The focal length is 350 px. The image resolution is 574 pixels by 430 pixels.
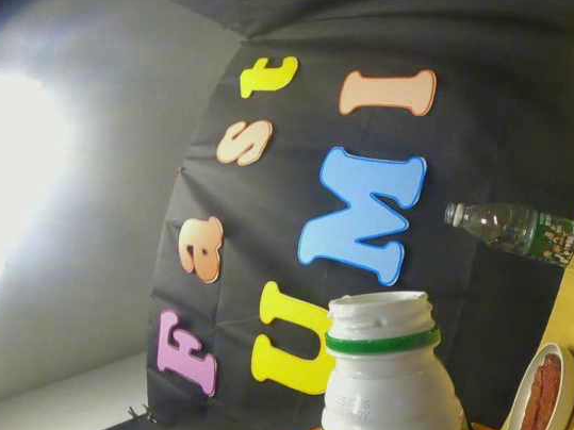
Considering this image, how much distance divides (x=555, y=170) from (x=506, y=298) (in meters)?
0.352

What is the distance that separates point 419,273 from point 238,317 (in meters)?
0.562

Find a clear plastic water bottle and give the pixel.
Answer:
(539, 235)

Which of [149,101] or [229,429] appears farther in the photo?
[149,101]

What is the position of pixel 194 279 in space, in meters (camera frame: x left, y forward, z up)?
(0.325, 1.157, -0.229)

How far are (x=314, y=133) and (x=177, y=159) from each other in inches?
31.82

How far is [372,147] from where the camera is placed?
0.883 m

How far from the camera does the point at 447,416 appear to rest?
8.0 cm

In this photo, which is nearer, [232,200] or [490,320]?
[490,320]

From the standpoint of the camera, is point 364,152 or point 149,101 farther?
point 149,101

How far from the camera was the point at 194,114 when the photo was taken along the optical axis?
1.495 metres

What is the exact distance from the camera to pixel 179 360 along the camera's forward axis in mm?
1116

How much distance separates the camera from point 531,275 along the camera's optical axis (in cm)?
56.2

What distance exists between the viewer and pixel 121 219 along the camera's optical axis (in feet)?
4.865

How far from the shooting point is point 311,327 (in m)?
0.842

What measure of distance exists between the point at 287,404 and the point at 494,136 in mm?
959

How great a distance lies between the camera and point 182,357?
1.109 meters

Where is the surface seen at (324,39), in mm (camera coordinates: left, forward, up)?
(-60, 1056, 691)
